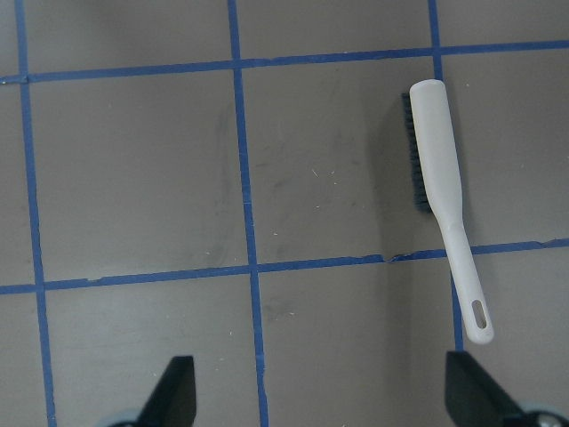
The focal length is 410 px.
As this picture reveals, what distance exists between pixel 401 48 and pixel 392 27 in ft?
0.088

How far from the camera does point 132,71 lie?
471mm

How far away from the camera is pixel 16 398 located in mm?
473

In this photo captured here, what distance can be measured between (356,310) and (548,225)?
0.253 meters

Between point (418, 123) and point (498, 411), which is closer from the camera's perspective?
point (498, 411)

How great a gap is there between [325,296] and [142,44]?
0.360 meters

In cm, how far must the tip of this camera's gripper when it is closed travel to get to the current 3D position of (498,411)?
6.8

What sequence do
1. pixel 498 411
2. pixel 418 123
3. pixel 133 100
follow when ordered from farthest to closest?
pixel 133 100
pixel 418 123
pixel 498 411

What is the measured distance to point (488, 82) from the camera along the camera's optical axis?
1.597 feet

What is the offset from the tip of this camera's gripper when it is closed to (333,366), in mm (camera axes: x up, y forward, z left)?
(-122, 327, -45)

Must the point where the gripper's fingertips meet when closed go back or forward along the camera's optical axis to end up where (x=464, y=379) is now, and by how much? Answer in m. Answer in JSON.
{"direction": "back", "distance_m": 0.030}

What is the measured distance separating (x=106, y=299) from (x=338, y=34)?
1.336 feet

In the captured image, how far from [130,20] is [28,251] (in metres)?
0.288

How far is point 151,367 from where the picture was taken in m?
0.479

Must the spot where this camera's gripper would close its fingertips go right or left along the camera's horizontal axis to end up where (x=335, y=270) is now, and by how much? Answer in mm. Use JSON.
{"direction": "right", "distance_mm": 46}

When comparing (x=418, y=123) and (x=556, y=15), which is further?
(x=556, y=15)

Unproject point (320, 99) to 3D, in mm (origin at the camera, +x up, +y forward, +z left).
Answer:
(135, 480, -40)

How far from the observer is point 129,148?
472 mm

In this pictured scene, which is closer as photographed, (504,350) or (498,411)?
(498,411)

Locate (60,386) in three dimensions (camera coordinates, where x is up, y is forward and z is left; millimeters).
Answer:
(-198, 475, 260)

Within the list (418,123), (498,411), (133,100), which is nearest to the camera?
(498,411)

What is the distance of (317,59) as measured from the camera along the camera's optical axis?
1.570 feet

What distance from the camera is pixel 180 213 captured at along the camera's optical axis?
0.476 meters

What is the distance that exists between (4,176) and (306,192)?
1.133 ft

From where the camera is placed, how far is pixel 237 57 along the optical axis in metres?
0.475

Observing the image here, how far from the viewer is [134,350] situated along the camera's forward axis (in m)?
0.477

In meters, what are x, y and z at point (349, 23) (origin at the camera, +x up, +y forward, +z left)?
(0.223, 0.479, -0.075)
